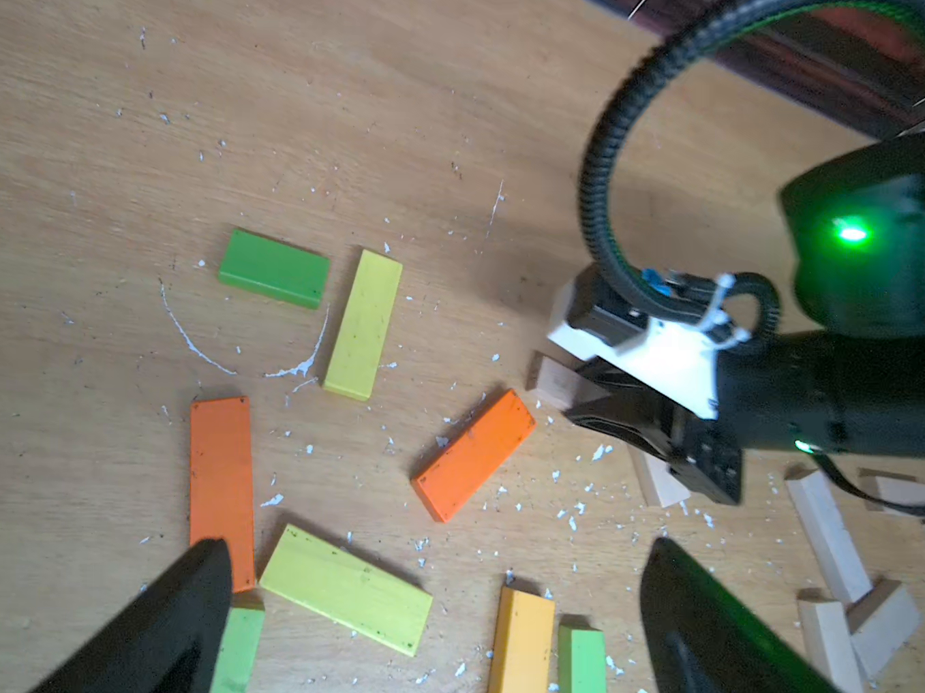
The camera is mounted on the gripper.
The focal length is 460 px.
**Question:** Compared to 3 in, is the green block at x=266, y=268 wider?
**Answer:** No

